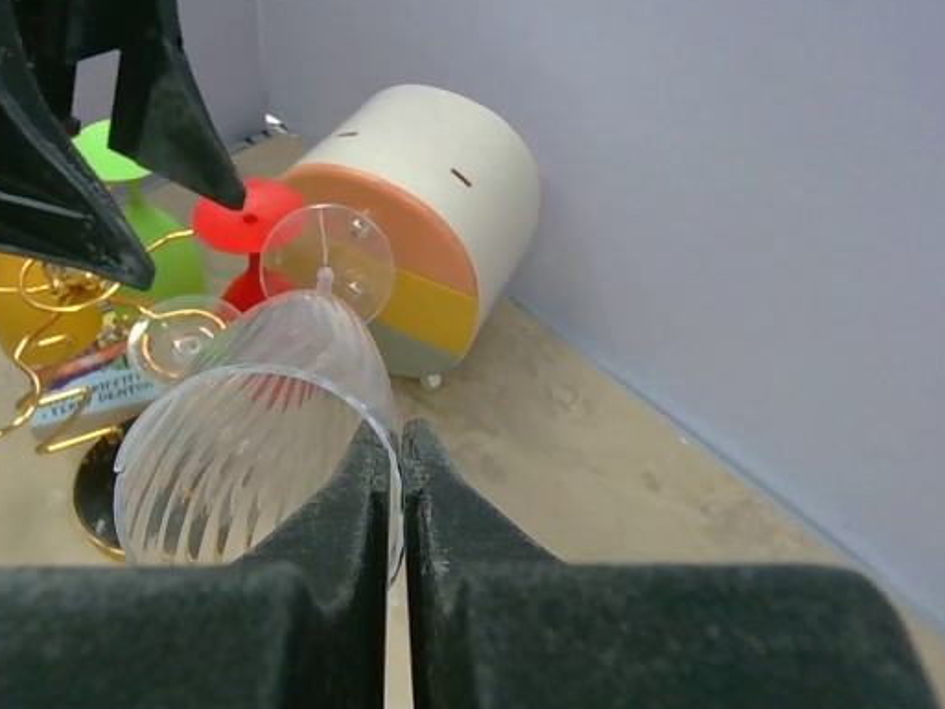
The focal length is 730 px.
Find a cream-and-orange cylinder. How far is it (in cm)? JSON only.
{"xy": [424, 161], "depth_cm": 62.5}
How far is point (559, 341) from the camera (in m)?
0.84
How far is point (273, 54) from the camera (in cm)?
100.5
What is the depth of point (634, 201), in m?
0.70
